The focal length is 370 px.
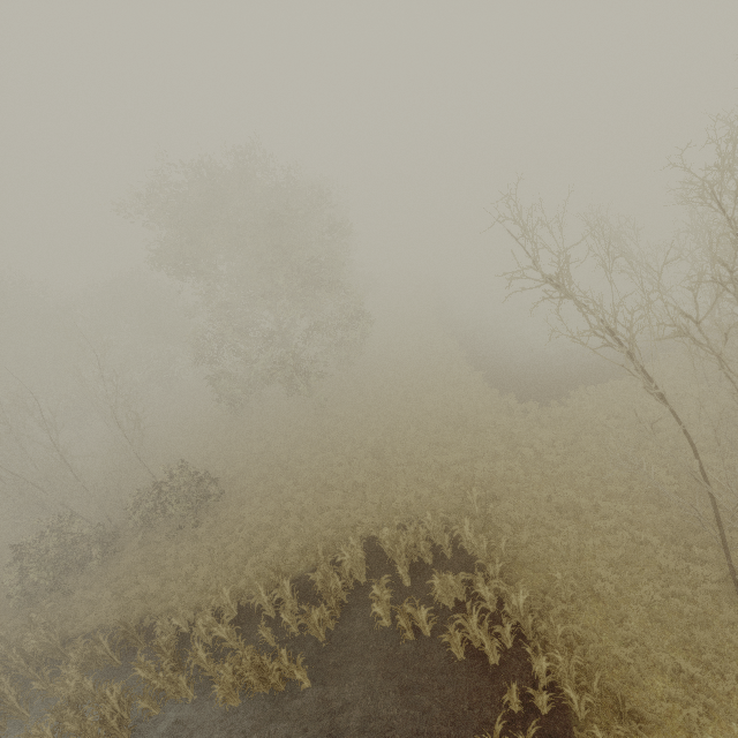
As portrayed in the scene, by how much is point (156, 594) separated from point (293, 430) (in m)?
12.2

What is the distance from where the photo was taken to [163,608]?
15539 millimetres

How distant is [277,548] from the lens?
1641 cm

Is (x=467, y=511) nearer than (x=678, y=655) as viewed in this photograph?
No

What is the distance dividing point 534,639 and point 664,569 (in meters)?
4.61

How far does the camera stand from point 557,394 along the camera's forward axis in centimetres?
2122

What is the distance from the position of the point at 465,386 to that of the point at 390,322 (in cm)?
2008

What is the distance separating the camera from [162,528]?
20.6 metres

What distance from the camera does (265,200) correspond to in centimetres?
2512

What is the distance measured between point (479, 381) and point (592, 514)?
12.1 m

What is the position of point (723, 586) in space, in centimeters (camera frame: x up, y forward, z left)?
(-604, 1026, -986)

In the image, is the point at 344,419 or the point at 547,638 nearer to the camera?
the point at 547,638

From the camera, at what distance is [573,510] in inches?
559

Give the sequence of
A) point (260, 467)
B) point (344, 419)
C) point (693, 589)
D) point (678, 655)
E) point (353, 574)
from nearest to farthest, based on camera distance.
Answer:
point (678, 655)
point (693, 589)
point (353, 574)
point (260, 467)
point (344, 419)

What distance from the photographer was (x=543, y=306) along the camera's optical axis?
3431cm

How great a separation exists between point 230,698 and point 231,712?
0.65m

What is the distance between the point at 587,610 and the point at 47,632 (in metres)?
20.1

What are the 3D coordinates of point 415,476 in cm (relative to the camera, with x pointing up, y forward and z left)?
(-531, 1817, -230)

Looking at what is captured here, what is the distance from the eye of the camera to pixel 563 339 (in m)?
27.2

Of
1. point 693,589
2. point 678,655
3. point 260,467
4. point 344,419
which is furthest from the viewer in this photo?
point 344,419

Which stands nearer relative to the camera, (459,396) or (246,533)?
(246,533)

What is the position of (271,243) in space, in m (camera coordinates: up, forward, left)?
(8.11, 23.92, 6.32)
